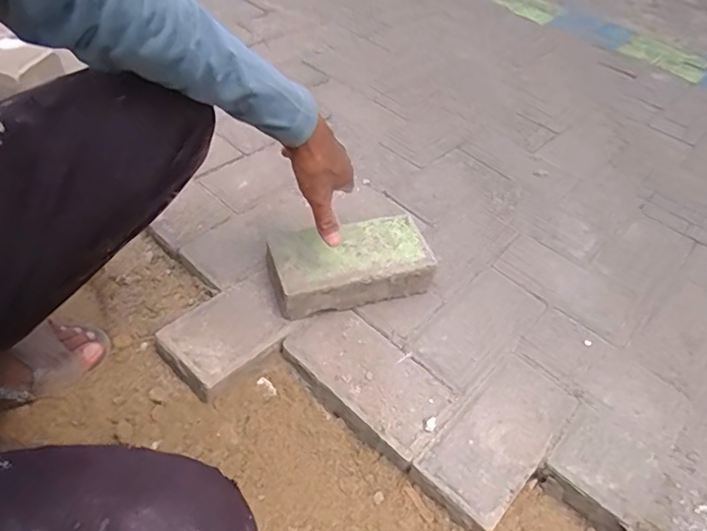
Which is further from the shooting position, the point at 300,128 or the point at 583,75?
the point at 583,75

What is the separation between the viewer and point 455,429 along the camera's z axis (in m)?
0.601

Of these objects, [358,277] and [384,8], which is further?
[384,8]

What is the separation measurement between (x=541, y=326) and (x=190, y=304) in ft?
1.588

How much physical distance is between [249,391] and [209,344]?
0.255 ft

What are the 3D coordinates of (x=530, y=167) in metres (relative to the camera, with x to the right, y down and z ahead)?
(0.324, -0.179, 0.953)

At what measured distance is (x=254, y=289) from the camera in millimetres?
697

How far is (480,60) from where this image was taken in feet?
4.064

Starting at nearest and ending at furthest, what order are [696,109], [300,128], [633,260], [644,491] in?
[300,128] < [644,491] < [633,260] < [696,109]

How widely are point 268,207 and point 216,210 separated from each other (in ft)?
0.260

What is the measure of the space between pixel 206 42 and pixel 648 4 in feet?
6.114

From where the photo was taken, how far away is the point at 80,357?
623 millimetres

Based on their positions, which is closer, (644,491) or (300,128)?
(300,128)

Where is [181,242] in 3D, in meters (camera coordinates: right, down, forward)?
(-0.249, -0.033, 0.757)

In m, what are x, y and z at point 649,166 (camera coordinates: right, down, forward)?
(0.560, -0.186, 0.985)

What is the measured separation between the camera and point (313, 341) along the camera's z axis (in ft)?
2.159

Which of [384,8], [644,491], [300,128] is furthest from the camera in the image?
[384,8]

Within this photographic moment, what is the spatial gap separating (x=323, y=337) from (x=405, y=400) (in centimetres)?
12.9

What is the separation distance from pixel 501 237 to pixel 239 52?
1.649 ft

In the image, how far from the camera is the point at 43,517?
19.4 cm

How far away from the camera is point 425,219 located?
32.89 inches

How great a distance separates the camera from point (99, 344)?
642mm

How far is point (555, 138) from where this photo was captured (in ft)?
3.386
